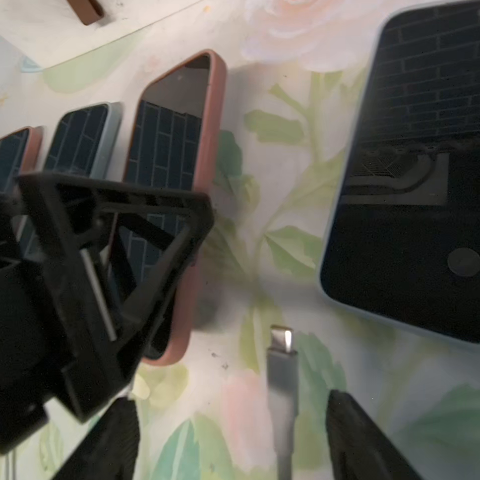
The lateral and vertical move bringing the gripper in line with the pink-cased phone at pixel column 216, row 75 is 0.2 in left and 2.8 in up.
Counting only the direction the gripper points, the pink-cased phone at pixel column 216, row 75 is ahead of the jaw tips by 5.1 in.
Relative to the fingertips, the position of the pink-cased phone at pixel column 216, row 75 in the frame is higher.
